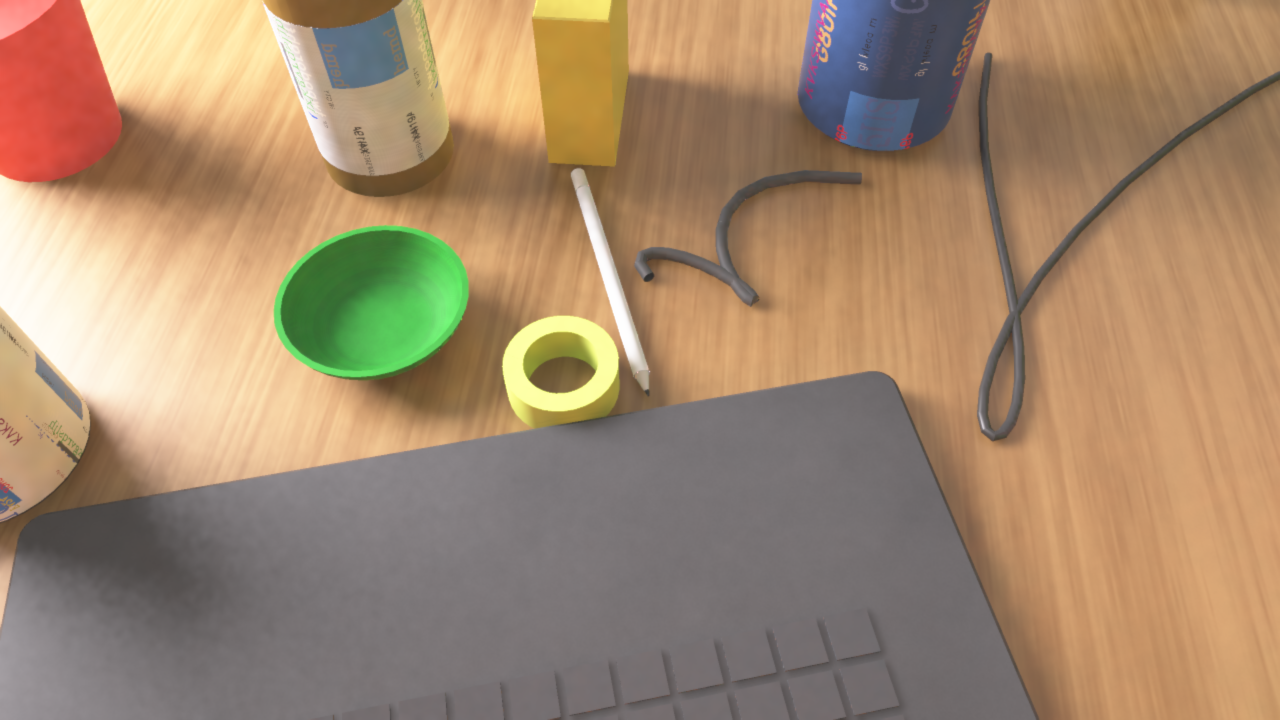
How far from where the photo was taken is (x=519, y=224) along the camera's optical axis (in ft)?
1.529

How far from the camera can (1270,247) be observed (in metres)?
0.454

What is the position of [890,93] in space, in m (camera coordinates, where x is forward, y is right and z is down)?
(0.456, 0.122, -0.129)

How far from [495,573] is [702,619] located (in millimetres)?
78

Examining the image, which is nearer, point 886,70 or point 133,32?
point 886,70

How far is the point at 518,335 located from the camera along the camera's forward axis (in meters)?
0.403

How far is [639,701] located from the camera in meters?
0.323

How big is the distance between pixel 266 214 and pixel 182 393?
10.7cm

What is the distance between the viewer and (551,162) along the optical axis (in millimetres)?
489

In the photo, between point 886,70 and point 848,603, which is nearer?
point 848,603

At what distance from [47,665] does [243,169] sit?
260 mm

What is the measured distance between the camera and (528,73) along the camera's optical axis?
532mm

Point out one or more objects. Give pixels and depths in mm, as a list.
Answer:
- box (582, 77): 442 mm

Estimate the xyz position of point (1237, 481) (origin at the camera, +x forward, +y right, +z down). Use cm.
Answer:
(38.3, 24.3, 4.9)

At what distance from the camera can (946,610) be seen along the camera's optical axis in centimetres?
34.1

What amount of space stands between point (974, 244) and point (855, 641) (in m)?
0.217

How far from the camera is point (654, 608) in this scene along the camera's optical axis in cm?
34.2
